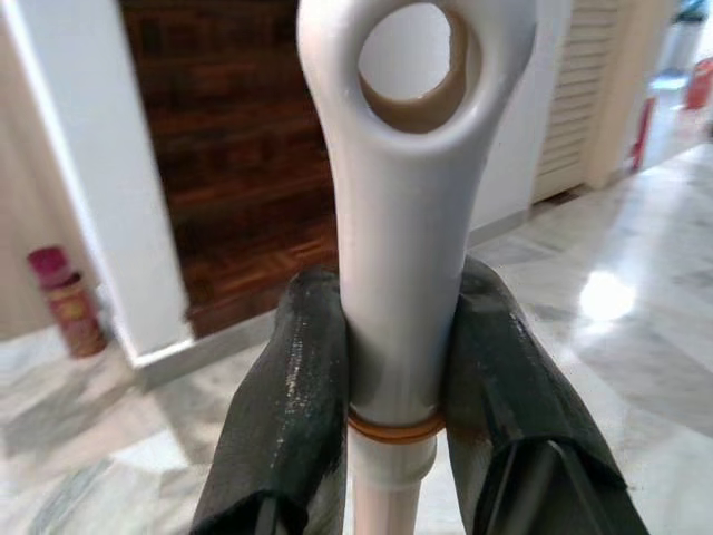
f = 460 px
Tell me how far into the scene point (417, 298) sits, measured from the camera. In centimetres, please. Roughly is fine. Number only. 7
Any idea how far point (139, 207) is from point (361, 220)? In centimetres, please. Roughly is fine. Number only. 98
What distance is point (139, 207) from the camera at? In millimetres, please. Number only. 929
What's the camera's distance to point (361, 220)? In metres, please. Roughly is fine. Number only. 0.07
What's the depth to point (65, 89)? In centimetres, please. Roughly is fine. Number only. 80
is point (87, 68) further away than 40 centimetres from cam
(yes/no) Yes.
